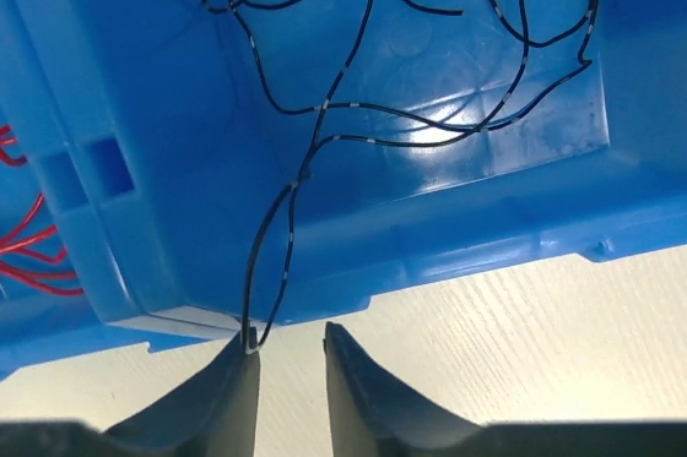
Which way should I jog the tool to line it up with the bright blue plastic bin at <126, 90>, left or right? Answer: The answer is left.
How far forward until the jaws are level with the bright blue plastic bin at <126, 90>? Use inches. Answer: That'd be 0.3 inches.
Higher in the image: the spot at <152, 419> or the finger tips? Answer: The finger tips are higher in the image.
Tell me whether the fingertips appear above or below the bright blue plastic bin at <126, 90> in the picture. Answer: The fingertips appear below the bright blue plastic bin at <126, 90> in the picture.
